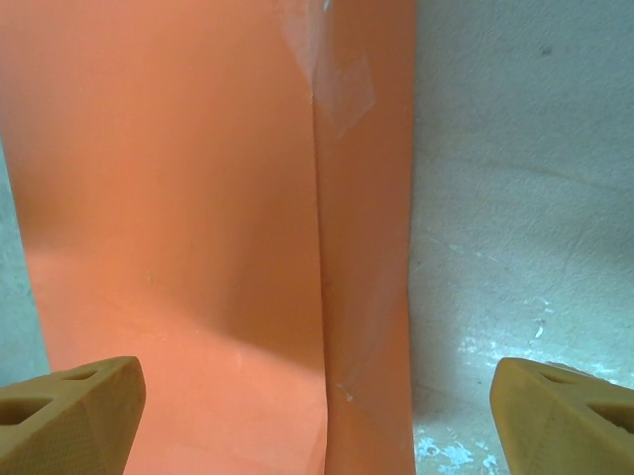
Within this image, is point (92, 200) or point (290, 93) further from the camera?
point (92, 200)

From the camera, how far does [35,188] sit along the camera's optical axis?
0.486 ft

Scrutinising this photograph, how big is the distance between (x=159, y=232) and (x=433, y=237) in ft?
0.311

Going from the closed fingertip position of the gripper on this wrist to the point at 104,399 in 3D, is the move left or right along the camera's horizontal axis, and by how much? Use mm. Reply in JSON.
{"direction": "left", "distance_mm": 44}

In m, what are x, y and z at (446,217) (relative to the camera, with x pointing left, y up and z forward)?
(-0.048, 0.006, 0.141)

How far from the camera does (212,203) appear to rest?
4.07 inches

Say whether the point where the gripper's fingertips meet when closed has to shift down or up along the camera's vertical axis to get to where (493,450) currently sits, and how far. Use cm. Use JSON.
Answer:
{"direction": "down", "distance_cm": 5.0}

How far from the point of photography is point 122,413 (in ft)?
0.284

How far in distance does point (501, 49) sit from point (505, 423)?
10.7cm

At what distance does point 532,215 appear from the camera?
0.415 feet

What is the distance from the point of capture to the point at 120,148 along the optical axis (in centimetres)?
11.9

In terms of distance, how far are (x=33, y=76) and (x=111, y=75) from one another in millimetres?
44

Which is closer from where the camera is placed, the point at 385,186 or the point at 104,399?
the point at 104,399

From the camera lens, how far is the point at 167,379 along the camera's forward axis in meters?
0.128

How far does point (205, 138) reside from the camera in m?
0.101

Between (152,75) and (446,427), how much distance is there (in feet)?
0.543

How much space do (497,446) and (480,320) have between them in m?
0.052

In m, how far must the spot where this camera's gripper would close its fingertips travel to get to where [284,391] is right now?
0.016

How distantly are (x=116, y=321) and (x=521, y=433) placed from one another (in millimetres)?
126

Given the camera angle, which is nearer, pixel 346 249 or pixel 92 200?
pixel 346 249

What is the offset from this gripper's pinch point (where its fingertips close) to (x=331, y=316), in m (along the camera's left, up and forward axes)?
(-0.003, 0.014, 0.001)

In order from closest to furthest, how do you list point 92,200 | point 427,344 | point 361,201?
point 361,201
point 92,200
point 427,344

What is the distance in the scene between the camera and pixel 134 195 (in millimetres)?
119

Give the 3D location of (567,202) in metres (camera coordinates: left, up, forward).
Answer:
(-0.079, 0.010, 0.121)

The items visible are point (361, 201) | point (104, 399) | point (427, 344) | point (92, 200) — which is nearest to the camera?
point (104, 399)

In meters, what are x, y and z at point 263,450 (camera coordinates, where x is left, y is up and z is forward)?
(0.015, -0.064, 0.114)

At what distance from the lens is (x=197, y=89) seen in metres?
0.099
